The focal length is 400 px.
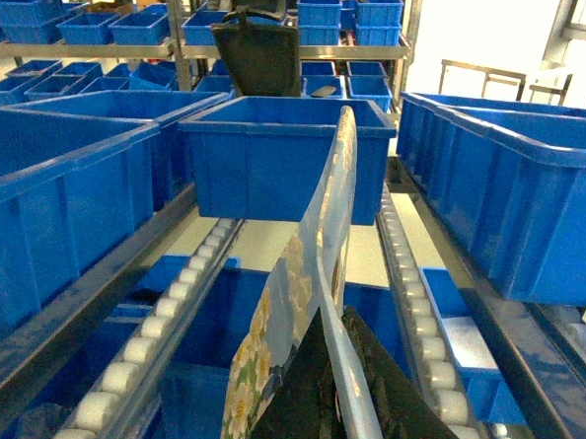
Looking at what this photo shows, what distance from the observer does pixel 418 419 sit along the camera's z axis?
0.207 ft

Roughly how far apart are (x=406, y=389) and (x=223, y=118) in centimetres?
81.8

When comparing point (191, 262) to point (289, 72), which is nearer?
point (191, 262)

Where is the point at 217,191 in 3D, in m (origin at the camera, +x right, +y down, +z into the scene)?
(-0.131, -0.048, 0.695)

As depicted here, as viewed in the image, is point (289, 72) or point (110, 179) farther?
point (289, 72)

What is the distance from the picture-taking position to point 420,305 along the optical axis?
0.474 metres

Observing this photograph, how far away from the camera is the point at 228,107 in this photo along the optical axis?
33.74 inches

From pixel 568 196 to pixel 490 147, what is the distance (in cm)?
12.0

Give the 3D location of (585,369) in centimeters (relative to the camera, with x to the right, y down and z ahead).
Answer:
(26.7, 13.7, 35.3)

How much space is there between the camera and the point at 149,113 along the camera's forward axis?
40.95 inches

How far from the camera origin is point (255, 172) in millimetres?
673

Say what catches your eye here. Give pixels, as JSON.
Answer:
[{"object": "flowered bag", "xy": [292, 287]}]

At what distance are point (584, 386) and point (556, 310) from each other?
0.441 feet

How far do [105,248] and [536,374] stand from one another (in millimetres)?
514

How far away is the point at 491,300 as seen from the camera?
1.463ft

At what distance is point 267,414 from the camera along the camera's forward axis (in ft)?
0.208

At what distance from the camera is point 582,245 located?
0.414m

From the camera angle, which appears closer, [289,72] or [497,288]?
[497,288]
